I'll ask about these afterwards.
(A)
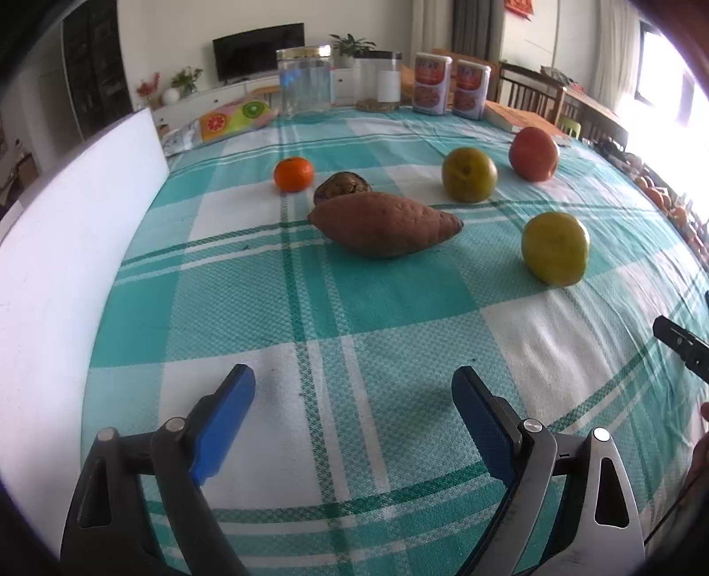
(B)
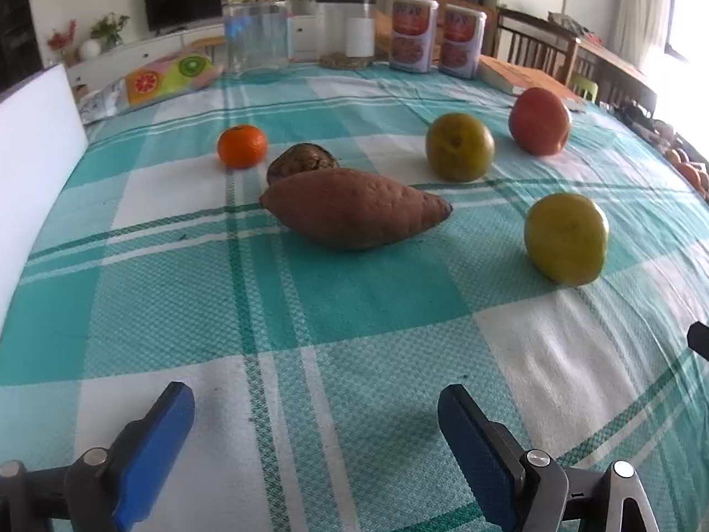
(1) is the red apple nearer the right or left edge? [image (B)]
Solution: Right
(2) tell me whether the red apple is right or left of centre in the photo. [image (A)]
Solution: Right
